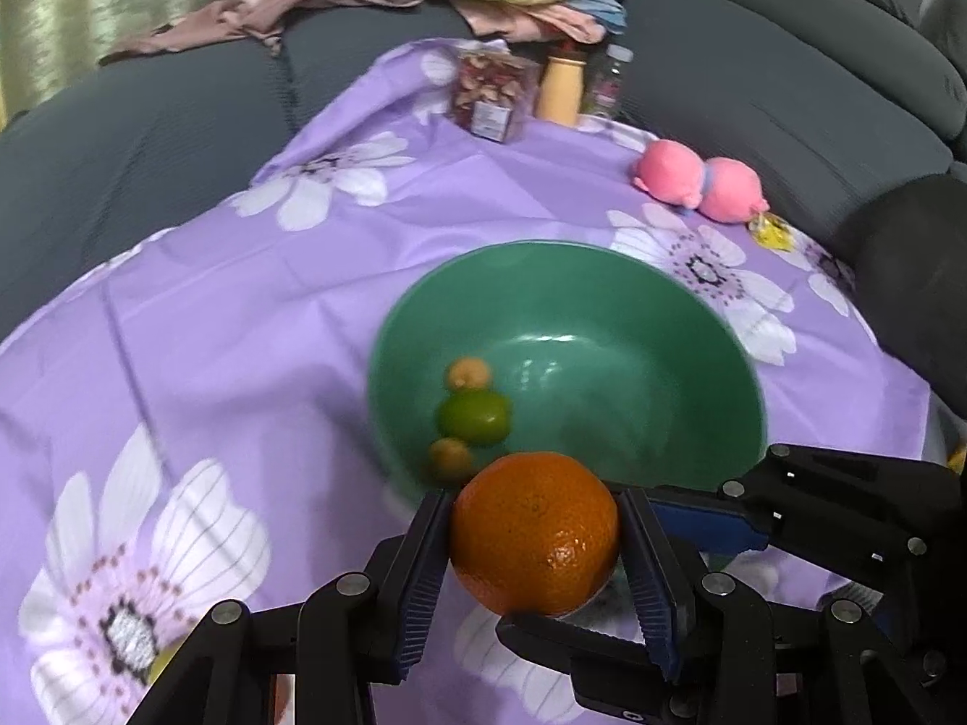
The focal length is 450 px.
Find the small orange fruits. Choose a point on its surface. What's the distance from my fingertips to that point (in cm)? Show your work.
Where the fingertips would meet: pixel (538, 499), depth ≈ 13.1 cm
Small orange fruits: pixel (469, 372), depth ≈ 27.0 cm
Ahead = object depth − fingertip depth = 27.0 − 13.1 = 13.9 cm
Right of the fingertips ≈ -4.2 cm
Down from the fingertips ≈ -4.2 cm
Total distance = √(ahead² + right² + down²) = √(13.9² + (-4.2)² + (-4.2)²) = 15.1 cm
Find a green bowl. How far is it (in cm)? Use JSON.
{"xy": [575, 253], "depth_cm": 27.6}
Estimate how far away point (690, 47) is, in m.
0.545
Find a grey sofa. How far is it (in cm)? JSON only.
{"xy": [795, 106], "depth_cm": 50.7}
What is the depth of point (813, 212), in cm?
54.8
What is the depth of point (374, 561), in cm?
8.6
